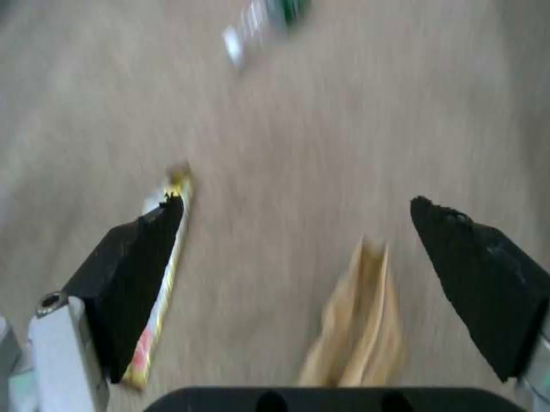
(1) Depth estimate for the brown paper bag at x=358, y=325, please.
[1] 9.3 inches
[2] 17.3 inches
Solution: [1]
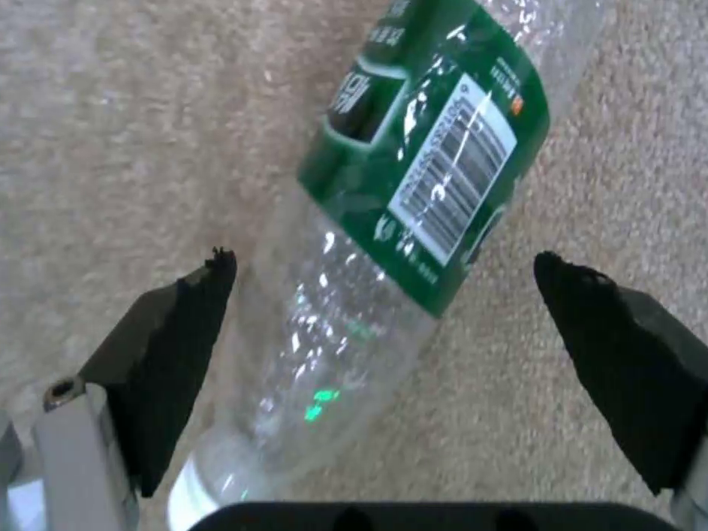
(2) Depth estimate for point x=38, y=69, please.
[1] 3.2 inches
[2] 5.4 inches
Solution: [2]
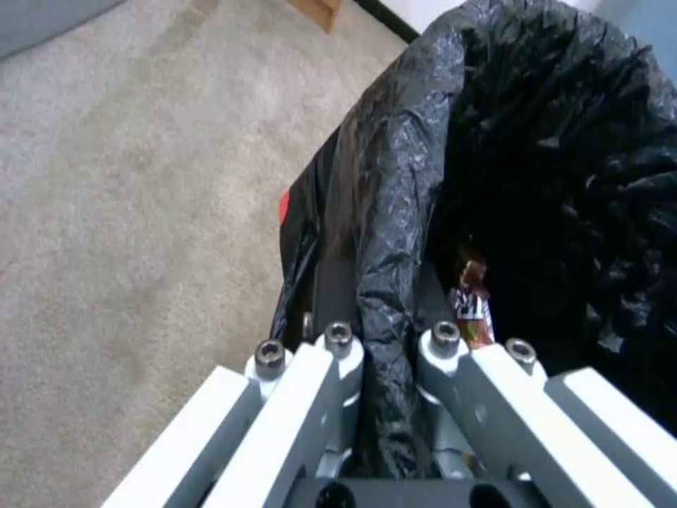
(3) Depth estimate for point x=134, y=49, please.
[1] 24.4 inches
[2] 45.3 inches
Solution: [1]
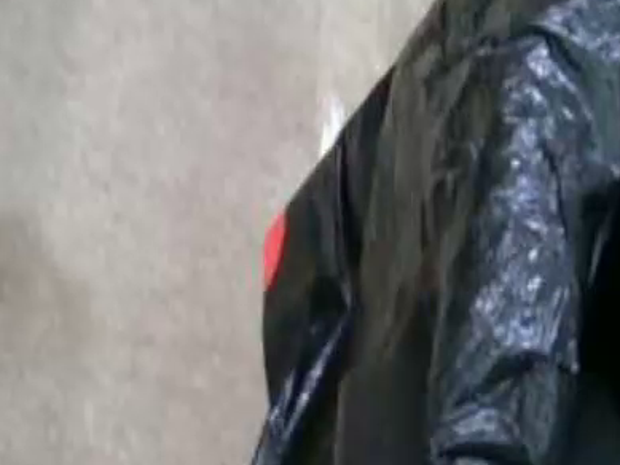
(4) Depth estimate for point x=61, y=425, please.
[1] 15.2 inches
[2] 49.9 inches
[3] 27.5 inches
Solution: [1]
